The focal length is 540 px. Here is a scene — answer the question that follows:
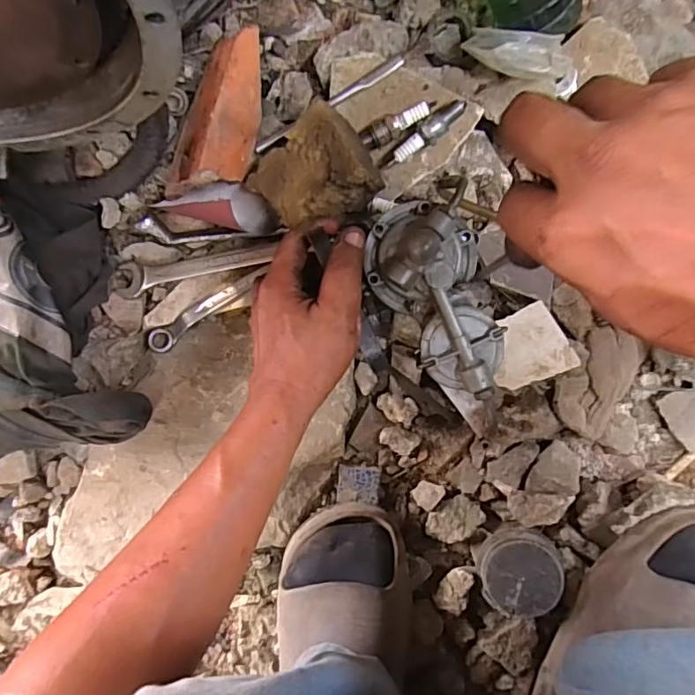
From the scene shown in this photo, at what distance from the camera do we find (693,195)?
0.499 feet

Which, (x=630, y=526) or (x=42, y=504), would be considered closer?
(x=630, y=526)

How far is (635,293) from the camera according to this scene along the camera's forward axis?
0.166m

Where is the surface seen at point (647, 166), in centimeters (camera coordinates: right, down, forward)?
(8.9, -5.4, 16.0)

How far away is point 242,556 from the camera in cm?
30.9

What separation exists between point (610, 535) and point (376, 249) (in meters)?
0.331

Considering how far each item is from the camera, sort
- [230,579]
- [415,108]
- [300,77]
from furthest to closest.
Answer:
[300,77], [415,108], [230,579]

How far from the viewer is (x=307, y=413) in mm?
349

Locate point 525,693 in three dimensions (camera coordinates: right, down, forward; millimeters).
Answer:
(166, 324, 504)

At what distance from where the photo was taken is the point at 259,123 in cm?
46.1

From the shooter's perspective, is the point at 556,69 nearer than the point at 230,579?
No

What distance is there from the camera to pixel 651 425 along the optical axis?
1.637 ft

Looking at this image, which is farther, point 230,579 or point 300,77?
point 300,77

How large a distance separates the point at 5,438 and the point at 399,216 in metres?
0.375

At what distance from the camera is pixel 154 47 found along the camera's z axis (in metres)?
0.277

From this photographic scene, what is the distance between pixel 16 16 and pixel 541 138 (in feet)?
0.854

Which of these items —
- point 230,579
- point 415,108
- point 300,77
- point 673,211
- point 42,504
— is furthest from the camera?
point 42,504

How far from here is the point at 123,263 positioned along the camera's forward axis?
0.494m

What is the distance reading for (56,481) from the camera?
0.512 meters

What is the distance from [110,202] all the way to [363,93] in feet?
0.783

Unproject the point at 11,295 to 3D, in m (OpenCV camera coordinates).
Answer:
(-0.257, -0.040, 0.411)

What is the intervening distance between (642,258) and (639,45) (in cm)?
39.0

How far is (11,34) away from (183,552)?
0.284 metres
